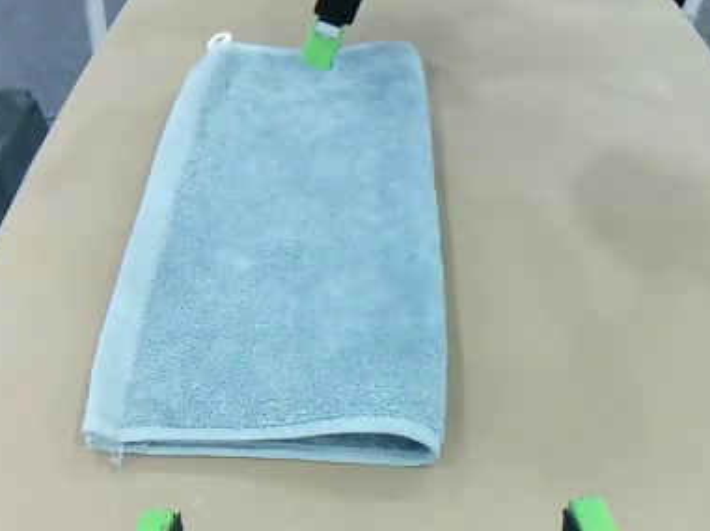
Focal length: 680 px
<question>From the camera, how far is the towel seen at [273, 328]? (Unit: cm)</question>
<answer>34.6</answer>
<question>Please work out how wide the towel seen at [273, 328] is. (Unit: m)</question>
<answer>0.180</answer>
